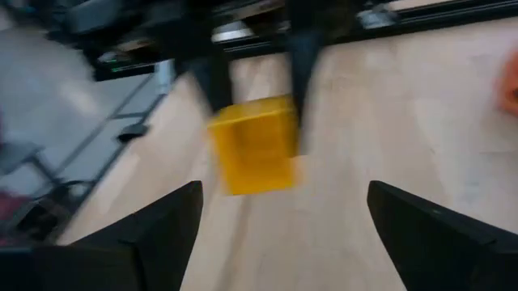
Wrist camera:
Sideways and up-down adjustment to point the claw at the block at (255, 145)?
0.013 meters to the left, then 0.018 meters up
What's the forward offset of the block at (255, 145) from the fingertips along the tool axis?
About 0.007 meters
